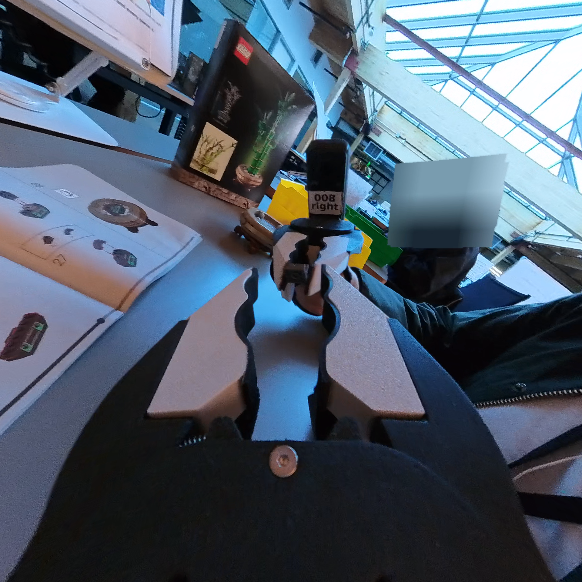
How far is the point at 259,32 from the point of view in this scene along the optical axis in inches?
185.67

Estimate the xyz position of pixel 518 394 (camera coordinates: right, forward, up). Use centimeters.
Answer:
(24.2, 26.0, -11.1)

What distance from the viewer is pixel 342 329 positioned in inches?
3.49

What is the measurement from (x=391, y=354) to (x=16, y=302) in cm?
22.4

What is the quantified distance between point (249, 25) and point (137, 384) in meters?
6.618

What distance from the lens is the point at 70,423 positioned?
0.133 metres

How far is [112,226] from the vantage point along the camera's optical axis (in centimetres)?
26.5

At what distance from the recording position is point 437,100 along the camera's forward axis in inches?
191.65

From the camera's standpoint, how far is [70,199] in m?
0.260

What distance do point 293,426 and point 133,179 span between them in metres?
0.413

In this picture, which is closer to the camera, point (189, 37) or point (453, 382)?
point (453, 382)

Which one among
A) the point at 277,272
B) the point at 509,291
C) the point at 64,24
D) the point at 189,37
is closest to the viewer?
the point at 277,272

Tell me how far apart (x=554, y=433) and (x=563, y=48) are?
306.13 inches

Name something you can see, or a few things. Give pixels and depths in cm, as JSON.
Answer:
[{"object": "branded bamboo-set box", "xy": [242, 116], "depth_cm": 45.3}]

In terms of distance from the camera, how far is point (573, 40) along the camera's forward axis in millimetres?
4323

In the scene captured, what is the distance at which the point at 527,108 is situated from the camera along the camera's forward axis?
493.2cm

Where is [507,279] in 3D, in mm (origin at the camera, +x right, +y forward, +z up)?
(2648, 2981, 142)

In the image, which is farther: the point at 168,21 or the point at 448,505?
the point at 168,21
